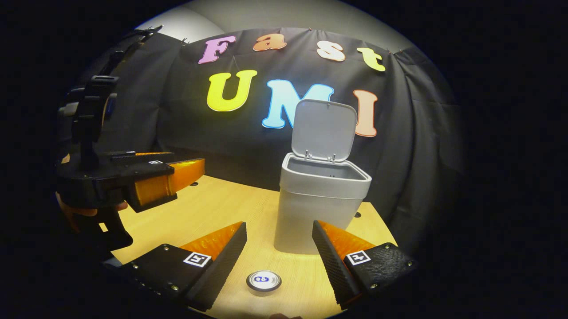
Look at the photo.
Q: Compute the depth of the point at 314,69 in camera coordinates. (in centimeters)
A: 59.8 cm.
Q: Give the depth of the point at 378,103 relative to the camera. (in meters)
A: 0.605 m.
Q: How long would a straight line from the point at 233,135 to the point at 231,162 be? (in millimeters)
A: 164 mm.
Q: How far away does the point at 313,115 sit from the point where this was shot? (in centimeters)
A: 38.0 cm.
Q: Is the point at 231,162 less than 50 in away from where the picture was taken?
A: Yes.
